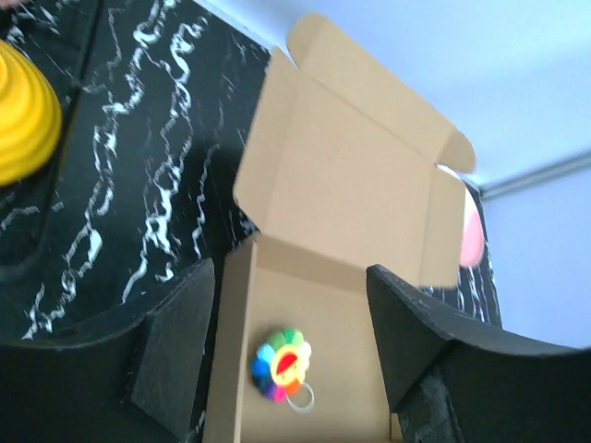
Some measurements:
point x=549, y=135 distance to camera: 71.0 cm
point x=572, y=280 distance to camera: 71.4 cm
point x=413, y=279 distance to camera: 46.9 cm
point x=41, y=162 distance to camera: 26.9 cm
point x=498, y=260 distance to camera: 82.9 cm
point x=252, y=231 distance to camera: 40.9 cm
